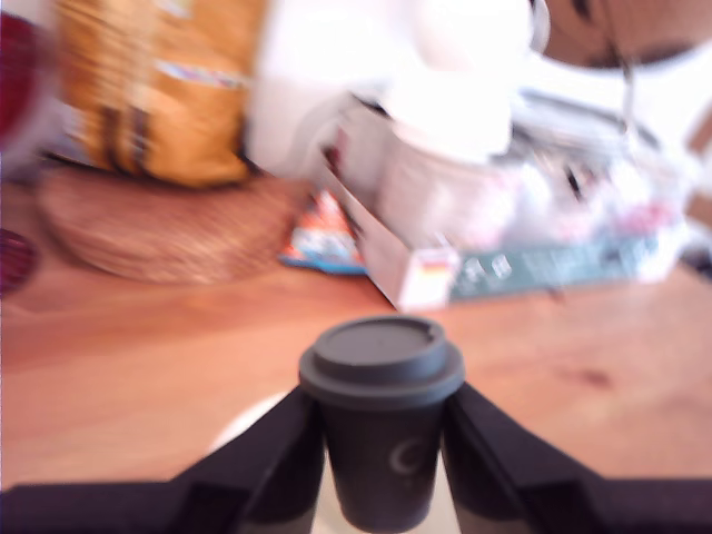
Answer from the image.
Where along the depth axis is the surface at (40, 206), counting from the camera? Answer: ~33 centimetres
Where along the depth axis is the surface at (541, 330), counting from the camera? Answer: ~29 centimetres
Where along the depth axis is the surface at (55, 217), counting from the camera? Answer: ~32 centimetres
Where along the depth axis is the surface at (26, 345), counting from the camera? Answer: ~25 centimetres
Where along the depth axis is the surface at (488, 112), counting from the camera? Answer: ~32 centimetres
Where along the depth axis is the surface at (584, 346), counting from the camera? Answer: ~29 centimetres
